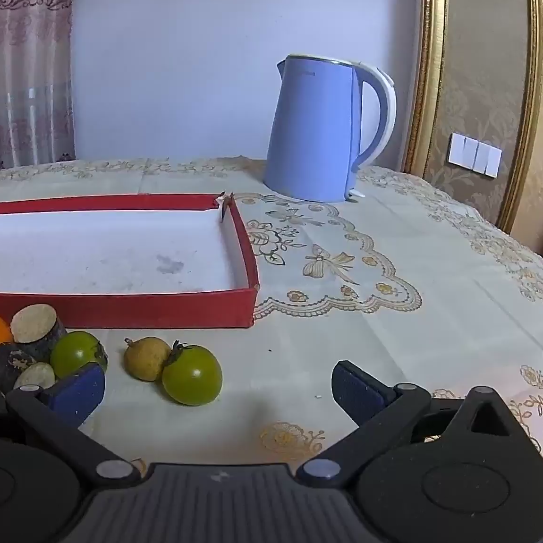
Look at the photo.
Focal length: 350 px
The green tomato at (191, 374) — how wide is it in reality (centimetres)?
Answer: 3 centimetres
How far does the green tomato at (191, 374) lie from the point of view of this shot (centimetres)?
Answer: 19 centimetres
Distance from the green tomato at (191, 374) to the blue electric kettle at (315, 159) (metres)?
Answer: 0.43 metres
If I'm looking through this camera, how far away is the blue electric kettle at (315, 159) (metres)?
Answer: 0.51 metres
